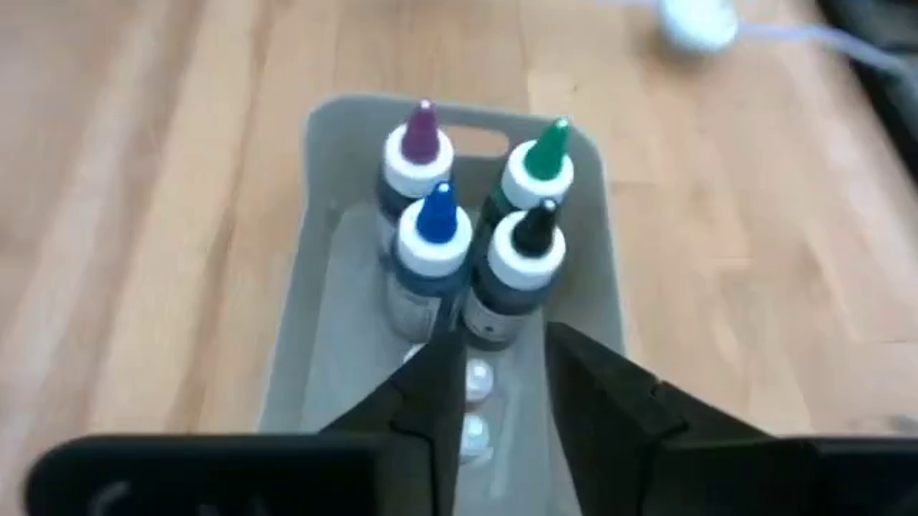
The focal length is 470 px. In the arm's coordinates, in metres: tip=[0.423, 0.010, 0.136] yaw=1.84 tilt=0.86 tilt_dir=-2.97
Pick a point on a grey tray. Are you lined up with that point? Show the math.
Grey tray: pixel (339, 351)
Spot straight below the gripper: (450, 429)
Error right in the image: about -0.058 m
Error up in the image: about 0.036 m
Image right, in the arm's axes = (cos(yaw), sin(yaw)) = (cos(1.84), sin(1.84)) = (-0.266, 0.964)
Image up, in the arm's axes = (-sin(yaw), cos(yaw)) = (-0.964, -0.266)
Move = error right * image right + error up * image up = -0.058 * (-0.266, 0.964) + 0.036 * (-0.964, -0.266) = (-0.019, -0.065) m
New position = tip + move = (0.423, 0.010) + (-0.019, -0.065) = (0.404, -0.055) m
Length of the move = sqrt((-0.019)^2 + (-0.065)^2) = 0.068 m
Lined up (within 0.02 m)? 0.068 >= 0.02, so no
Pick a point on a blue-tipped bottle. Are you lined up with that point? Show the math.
Blue-tipped bottle: pixel (428, 274)
Spot straight below the gripper: (450, 429)
Error right in the image: about -0.017 m
Error up in the image: about 0.040 m
Image right, in the arm's axes = (cos(yaw), sin(yaw)) = (cos(1.84), sin(1.84)) = (-0.266, 0.964)
Image up, in the arm's axes = (-sin(yaw), cos(yaw)) = (-0.964, -0.266)
Move = error right * image right + error up * image up = -0.017 * (-0.266, 0.964) + 0.040 * (-0.964, -0.266) = (-0.034, -0.027) m
New position = tip + move = (0.423, 0.010) + (-0.034, -0.027) = (0.389, -0.017) m
Length of the move = sqrt((-0.034)^2 + (-0.027)^2) = 0.043 m
Lined up (within 0.02 m)? 0.043 >= 0.02, so no
